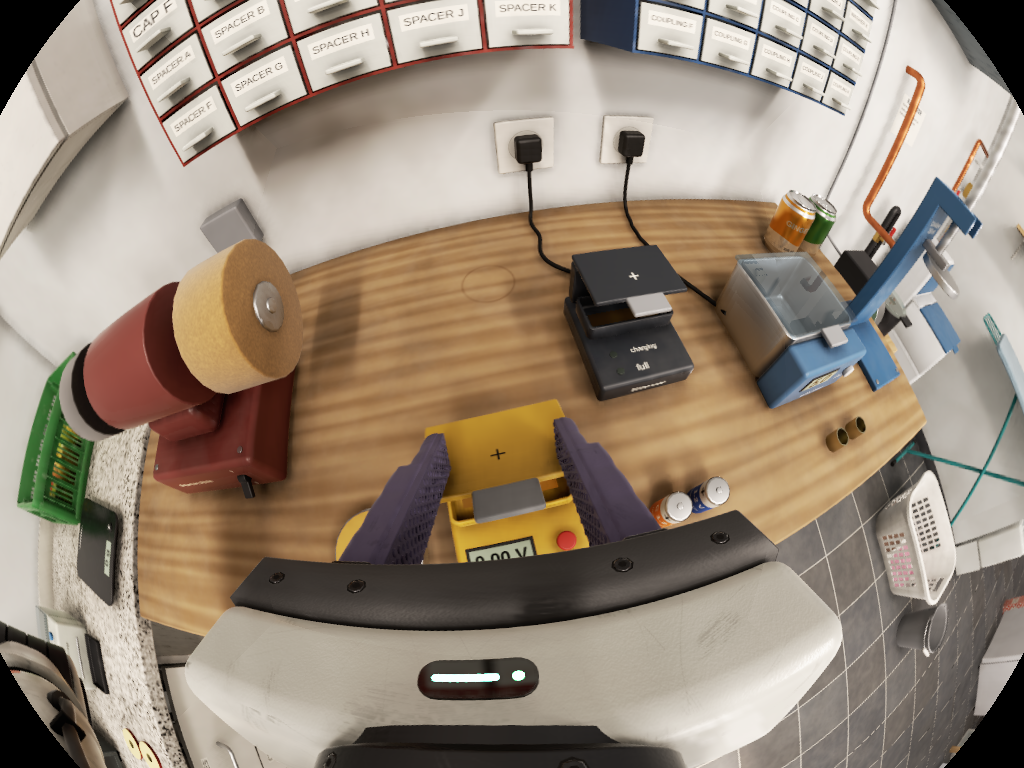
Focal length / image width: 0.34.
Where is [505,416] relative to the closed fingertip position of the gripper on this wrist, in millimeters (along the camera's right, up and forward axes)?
(2, 13, 41)

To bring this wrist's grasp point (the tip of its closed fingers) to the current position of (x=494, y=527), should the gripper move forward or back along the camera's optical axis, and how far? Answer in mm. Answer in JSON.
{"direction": "forward", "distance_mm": 62}

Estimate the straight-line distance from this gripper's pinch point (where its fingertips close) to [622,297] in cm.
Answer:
18.2

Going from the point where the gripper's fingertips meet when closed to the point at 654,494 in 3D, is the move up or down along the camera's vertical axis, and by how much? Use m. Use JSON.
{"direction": "down", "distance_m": 0.068}

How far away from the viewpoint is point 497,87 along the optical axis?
0.33 m

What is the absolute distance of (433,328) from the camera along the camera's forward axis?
1.339ft

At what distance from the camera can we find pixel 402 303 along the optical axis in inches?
17.04

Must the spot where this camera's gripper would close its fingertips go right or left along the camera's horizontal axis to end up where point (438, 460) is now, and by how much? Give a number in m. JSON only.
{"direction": "left", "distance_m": 0.032}

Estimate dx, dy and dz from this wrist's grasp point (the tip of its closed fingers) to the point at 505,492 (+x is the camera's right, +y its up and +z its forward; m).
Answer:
(0.003, -0.025, -0.015)

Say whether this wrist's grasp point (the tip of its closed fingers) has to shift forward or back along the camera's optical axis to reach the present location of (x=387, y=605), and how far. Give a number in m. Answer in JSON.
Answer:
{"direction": "back", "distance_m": 0.147}

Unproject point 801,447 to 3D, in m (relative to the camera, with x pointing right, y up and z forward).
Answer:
(0.334, -0.073, 0.301)

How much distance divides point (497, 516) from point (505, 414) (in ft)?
0.28

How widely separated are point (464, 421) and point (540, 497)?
0.291 ft

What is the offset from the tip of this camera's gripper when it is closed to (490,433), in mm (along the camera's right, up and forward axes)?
(-8, 3, 29)

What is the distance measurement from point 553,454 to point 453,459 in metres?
0.06

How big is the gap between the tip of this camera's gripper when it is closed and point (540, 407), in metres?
0.06

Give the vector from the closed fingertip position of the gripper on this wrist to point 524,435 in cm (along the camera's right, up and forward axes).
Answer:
(1.5, 0.2, 2.2)

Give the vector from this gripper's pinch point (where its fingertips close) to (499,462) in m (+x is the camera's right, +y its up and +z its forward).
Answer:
(-0.001, -0.012, 0.005)

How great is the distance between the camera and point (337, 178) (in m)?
0.39

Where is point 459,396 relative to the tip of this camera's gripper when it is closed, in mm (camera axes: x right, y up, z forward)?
(-48, 23, 156)
